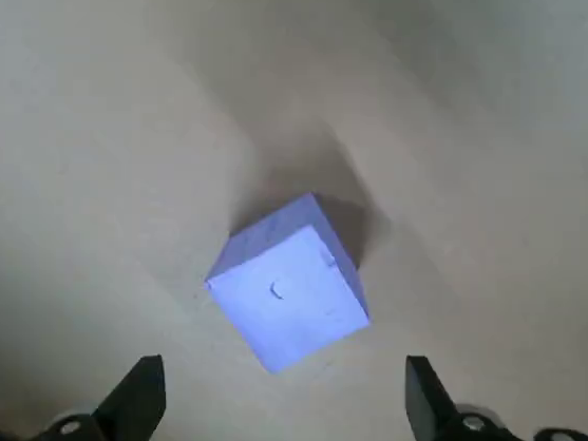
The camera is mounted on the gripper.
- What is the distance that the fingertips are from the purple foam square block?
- Looks like 0.040 meters.
